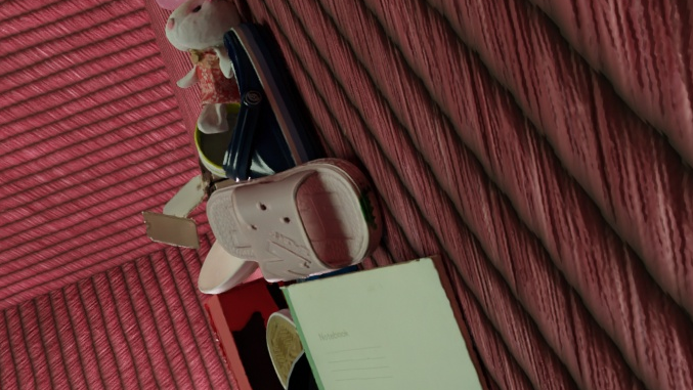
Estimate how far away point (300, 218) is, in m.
0.78
